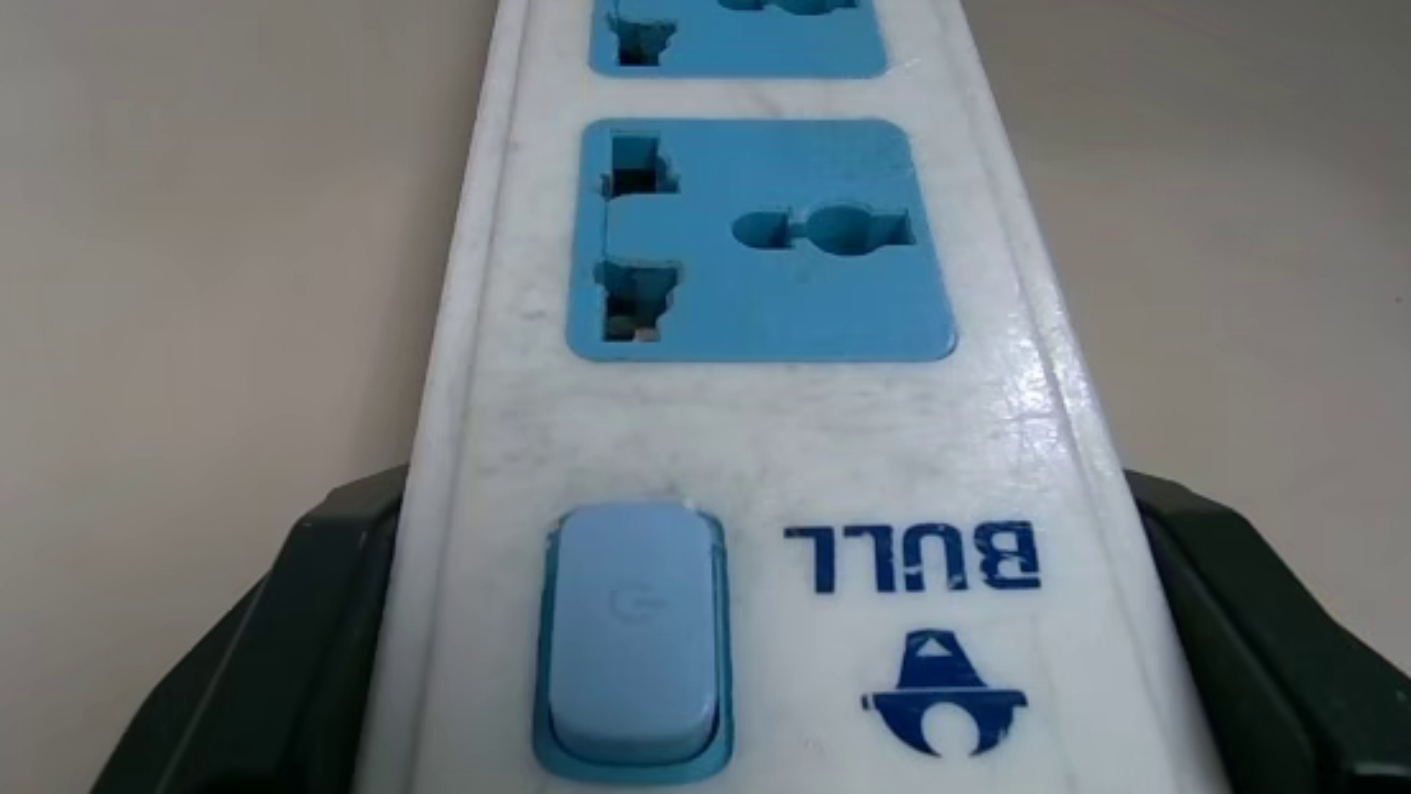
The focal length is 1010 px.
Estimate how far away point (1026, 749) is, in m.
0.064
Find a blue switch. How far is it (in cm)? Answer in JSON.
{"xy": [631, 711], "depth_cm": 6.3}
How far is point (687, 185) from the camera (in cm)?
9.4
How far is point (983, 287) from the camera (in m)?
0.085
